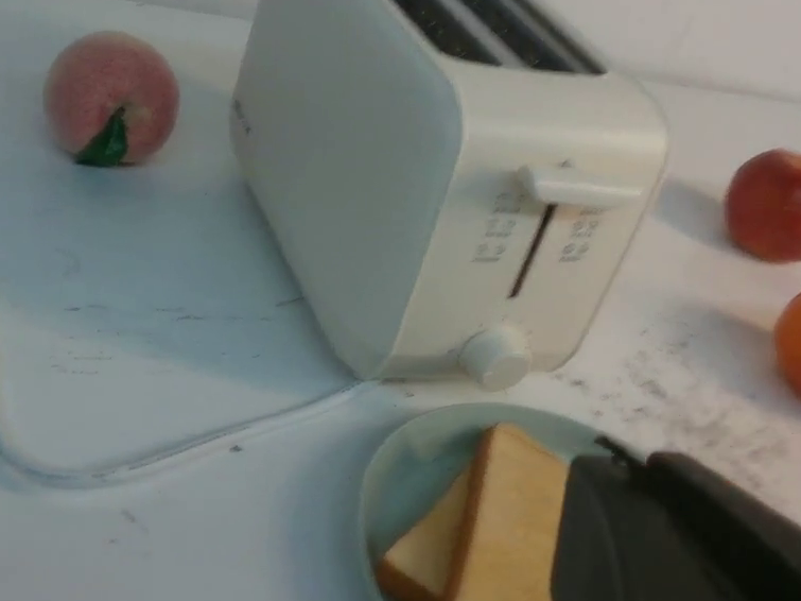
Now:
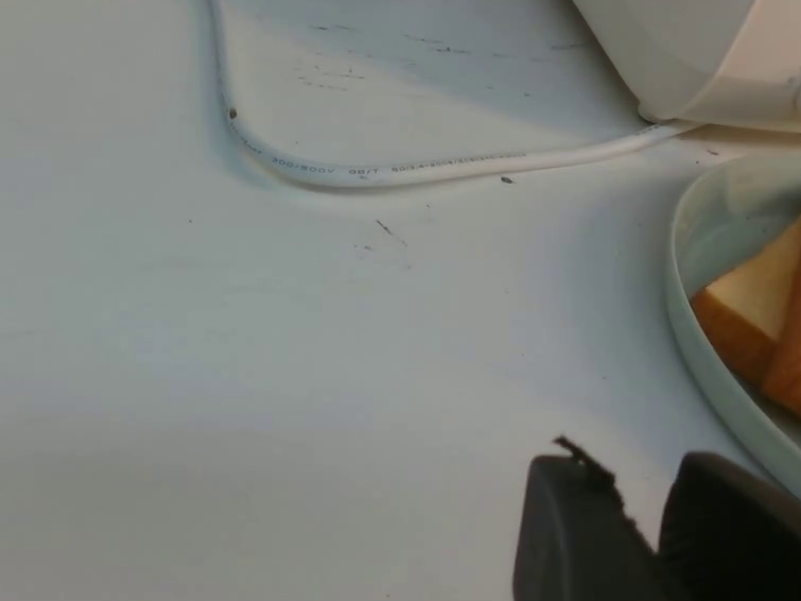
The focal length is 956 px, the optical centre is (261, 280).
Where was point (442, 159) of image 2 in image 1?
[178, 439]
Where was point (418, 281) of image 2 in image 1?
[151, 575]
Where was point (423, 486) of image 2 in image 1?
out of view
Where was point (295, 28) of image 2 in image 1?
[50, 313]
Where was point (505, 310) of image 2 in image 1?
[225, 592]
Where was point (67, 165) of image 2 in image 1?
out of view
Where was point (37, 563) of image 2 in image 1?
out of view
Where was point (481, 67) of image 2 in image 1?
[216, 332]
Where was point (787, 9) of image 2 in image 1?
[436, 308]
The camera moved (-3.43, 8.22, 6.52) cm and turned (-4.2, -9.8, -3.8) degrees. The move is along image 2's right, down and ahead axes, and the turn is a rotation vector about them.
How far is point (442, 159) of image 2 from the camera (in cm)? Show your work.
Same point in image 1: (178, 439)
Lens distortion: small
With the camera's turn undone = (178, 439) rotated by (4.2, 9.8, 3.8) degrees = (334, 367)
Shift in y = 367 - 159 = 208 px
Pixels from centre = 367 - 280 = 87 px
Depth = (focal length * move down - pixels from centre * move ahead) / shift = (956 * 8.22 - 87 * 6.52) / 208 = (7858.32 - 567.24) / 208 = 7291.08 / 208 = 35.1 cm
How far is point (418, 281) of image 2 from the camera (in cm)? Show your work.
Same point in image 1: (151, 575)
Lens distortion: small
With the camera's turn undone = (151, 575) rotated by (4.2, 9.8, 3.8) degrees = (299, 496)
Shift in y = 496 - 281 = 215 px
Pixels from centre = 496 - 280 = 216 px
Depth = (focal length * move down - pixels from centre * move ahead) / shift = (956 * 8.22 - 216 * 6.52) / 215 = (7858.32 - 1408.32) / 215 = 6450 / 215 = 30.0 cm
